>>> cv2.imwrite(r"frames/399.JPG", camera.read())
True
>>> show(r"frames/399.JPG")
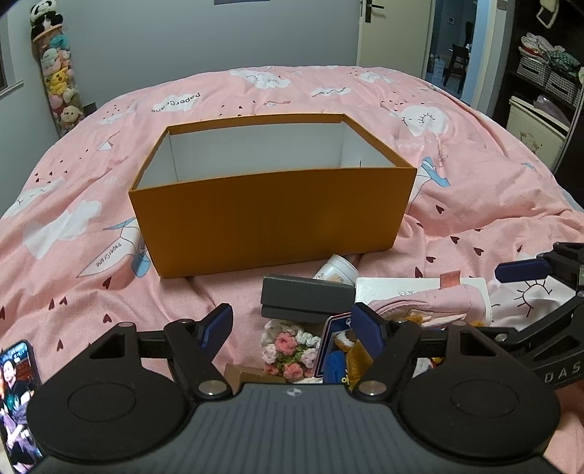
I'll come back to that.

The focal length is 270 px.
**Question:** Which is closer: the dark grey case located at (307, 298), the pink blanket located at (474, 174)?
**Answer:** dark grey case

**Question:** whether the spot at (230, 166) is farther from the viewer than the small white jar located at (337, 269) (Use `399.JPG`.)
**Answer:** Yes

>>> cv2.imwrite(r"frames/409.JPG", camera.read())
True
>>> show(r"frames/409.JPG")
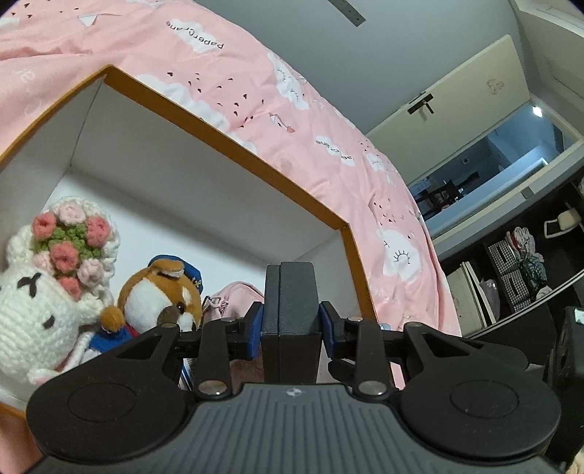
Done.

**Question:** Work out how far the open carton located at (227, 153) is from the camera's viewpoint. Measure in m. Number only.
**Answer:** 0.218

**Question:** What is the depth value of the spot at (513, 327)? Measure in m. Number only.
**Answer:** 1.341

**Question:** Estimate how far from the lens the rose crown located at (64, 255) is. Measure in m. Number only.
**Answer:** 0.103

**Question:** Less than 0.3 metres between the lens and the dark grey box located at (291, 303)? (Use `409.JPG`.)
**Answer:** Yes

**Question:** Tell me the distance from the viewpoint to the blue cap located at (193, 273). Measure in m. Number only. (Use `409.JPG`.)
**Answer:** 0.194

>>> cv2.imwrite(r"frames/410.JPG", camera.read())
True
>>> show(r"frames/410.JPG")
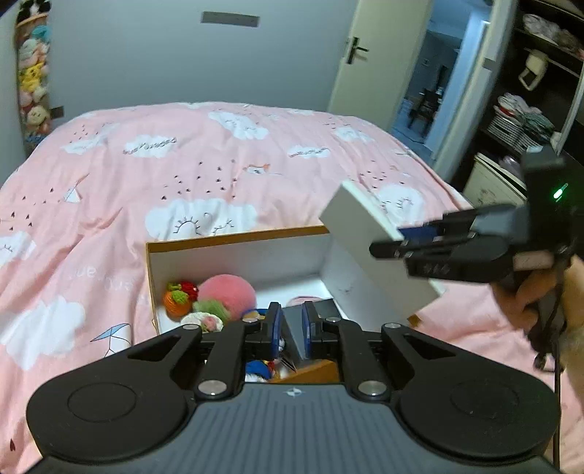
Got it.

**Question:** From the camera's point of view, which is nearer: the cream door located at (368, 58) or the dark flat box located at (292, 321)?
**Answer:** dark flat box

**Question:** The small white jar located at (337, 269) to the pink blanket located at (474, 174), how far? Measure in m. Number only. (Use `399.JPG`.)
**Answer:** 0.288

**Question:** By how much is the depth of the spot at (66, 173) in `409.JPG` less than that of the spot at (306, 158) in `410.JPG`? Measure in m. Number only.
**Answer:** 0.671

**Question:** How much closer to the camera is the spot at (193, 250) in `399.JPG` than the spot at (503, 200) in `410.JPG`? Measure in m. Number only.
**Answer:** 1.343

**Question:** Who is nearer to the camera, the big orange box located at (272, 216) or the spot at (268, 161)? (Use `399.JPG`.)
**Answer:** big orange box located at (272, 216)

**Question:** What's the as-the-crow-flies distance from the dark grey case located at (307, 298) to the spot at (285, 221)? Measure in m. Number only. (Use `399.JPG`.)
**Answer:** 0.095

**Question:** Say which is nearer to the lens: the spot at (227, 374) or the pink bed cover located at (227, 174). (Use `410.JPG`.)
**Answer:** spot at (227, 374)

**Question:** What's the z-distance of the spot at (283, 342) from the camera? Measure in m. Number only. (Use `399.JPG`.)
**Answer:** 0.212

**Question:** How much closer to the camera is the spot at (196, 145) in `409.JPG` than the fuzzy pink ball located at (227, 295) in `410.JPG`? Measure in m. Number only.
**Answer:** 0.139

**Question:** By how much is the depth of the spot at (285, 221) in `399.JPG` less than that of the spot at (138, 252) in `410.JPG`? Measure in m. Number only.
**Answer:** 0.135

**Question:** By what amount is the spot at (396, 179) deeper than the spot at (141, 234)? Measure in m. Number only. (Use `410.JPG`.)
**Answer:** 0.348

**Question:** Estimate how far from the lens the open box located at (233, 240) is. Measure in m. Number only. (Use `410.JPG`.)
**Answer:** 0.366

